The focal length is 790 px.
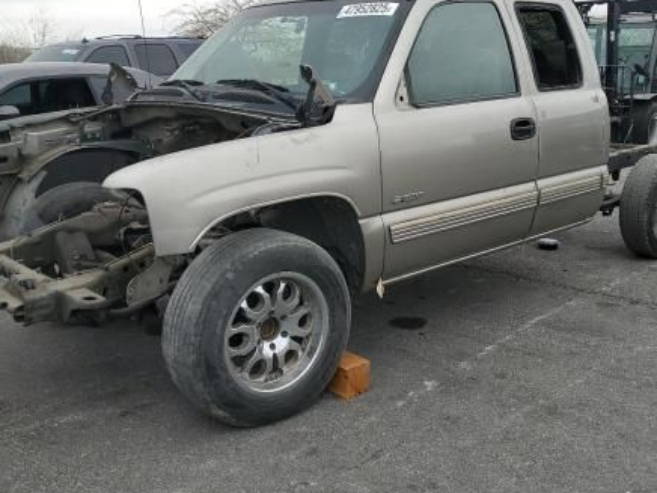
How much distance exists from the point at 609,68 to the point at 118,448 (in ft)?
32.6

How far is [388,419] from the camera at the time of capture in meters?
3.63

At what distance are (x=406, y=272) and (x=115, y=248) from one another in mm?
1584

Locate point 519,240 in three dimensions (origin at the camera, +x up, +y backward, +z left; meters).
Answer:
(0.04, -4.78, -1.14)

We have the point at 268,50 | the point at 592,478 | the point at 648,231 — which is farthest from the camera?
the point at 648,231

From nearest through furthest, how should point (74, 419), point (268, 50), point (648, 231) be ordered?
point (74, 419)
point (268, 50)
point (648, 231)

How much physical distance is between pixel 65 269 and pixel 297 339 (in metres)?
1.32

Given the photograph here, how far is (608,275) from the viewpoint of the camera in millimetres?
5802

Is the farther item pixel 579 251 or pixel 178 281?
pixel 579 251

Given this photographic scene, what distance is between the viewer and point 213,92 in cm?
423

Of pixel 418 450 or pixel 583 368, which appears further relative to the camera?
pixel 583 368

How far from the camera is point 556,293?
5.43 meters

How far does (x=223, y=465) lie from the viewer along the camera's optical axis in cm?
325

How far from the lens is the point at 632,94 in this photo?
1189cm

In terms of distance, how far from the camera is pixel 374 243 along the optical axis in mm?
3855

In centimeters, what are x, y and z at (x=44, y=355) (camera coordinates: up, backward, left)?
(-61, -447, 160)

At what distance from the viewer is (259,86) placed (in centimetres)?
414

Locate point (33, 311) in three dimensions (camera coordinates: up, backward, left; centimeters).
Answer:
(-27, -327, 121)

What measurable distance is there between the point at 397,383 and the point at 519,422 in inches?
26.7

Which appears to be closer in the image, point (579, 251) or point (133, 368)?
point (133, 368)

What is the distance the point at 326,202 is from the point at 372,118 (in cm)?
46

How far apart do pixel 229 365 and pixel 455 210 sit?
1.55 m

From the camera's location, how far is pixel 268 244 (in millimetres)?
3392
